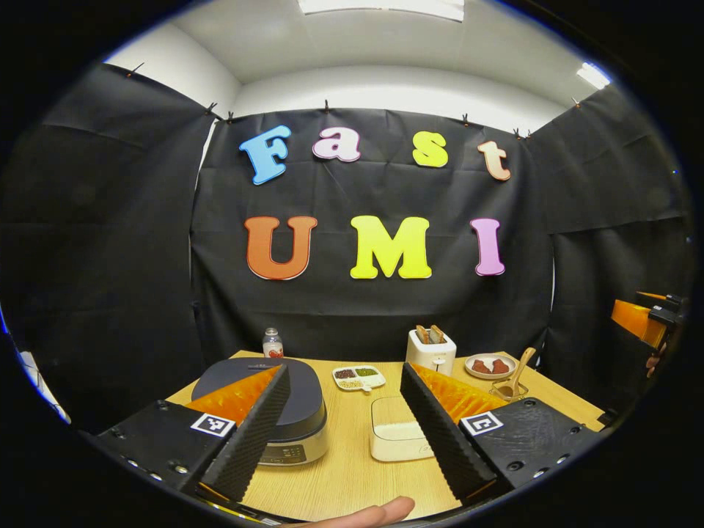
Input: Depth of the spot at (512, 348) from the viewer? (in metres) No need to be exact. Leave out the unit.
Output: 0.78
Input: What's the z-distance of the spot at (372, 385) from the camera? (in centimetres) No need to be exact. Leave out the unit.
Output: 58
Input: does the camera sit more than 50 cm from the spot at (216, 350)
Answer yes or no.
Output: Yes
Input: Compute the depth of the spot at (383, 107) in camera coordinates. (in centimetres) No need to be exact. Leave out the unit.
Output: 95
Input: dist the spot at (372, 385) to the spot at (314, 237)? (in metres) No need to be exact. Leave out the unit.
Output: 0.63
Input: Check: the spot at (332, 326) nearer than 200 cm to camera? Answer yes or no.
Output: Yes
